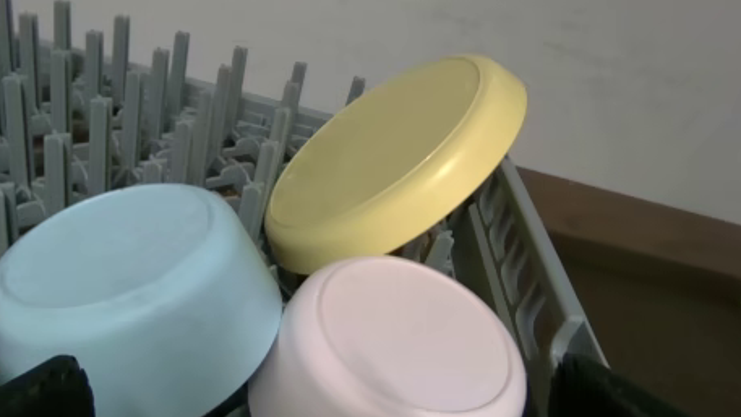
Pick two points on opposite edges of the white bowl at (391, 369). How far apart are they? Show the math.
Physical size ≈ 10.7 cm
Opposite edges: (258, 373), (526, 373)
Size in pixels = 526 − 258 = 268 px
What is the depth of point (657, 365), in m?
0.372
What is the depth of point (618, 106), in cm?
57.5
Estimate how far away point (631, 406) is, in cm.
7.1
